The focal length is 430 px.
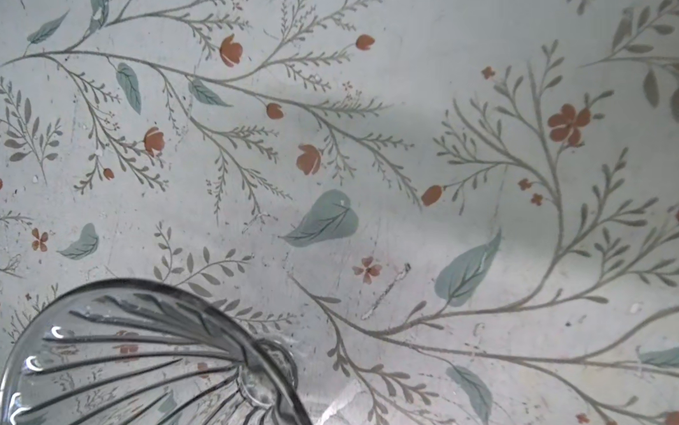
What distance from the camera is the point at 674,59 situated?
150 millimetres

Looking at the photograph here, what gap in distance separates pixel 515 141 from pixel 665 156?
0.05 metres

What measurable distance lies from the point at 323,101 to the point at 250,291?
0.08 meters

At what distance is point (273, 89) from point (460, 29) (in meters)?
0.08

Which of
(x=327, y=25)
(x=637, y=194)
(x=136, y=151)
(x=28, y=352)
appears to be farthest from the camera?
(x=136, y=151)

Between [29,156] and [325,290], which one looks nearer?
[325,290]

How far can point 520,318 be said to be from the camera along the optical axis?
16.2 cm

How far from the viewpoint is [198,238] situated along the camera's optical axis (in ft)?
0.65

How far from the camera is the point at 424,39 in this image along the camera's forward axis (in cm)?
17.1

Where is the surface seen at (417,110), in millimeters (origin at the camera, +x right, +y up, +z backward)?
(29, 35, -172)

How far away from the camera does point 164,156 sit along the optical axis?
202 millimetres

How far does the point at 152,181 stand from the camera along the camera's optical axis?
0.20m

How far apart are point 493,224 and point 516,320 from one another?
35 millimetres

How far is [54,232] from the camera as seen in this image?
221 millimetres

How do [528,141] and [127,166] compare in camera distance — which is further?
[127,166]

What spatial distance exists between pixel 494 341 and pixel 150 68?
0.613 feet

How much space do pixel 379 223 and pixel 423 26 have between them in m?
0.07

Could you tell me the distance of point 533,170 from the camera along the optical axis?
16.1cm

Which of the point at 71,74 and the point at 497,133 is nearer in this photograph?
the point at 497,133

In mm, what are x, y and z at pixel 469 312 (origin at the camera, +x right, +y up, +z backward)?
(51, -37, -167)

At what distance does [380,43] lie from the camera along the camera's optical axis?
0.575 ft

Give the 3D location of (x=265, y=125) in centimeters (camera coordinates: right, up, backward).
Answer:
(-3.2, 3.4, -18.8)

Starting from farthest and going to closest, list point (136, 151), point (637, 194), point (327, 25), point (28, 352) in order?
point (136, 151), point (327, 25), point (637, 194), point (28, 352)
